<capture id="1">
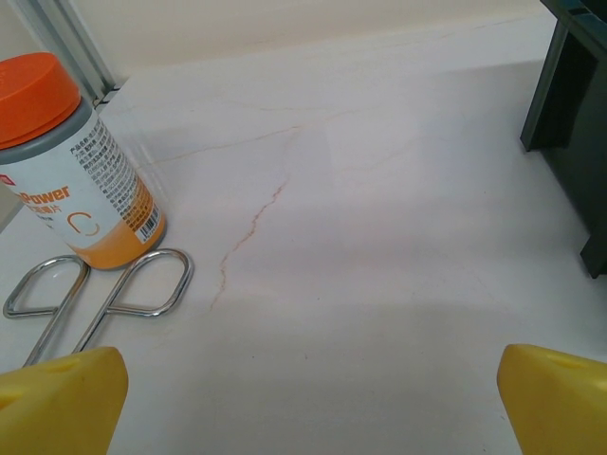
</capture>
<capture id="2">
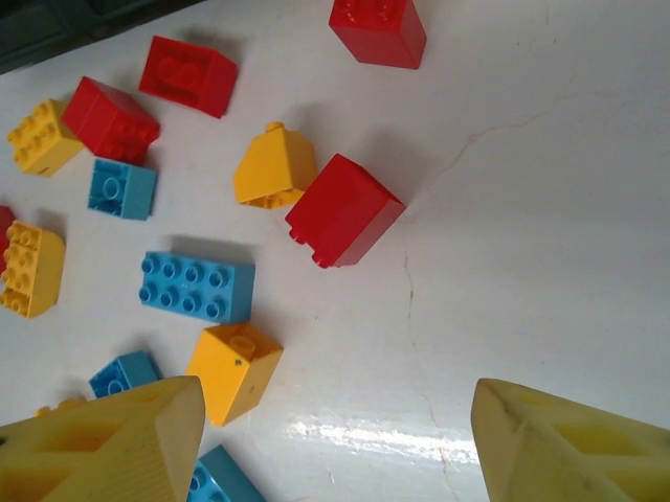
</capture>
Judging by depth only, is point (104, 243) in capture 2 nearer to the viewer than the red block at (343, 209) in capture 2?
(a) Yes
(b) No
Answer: (b)
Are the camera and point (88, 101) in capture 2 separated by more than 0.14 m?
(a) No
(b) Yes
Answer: (b)
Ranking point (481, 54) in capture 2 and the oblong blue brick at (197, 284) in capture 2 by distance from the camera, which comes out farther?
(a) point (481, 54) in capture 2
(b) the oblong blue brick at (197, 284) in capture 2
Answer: (b)
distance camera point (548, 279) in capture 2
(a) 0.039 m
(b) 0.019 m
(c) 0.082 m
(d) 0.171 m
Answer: (d)
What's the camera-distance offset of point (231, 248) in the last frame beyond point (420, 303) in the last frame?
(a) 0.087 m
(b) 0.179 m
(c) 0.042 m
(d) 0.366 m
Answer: (c)
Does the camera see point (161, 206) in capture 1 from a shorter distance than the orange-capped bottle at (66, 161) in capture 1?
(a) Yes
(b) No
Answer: (b)
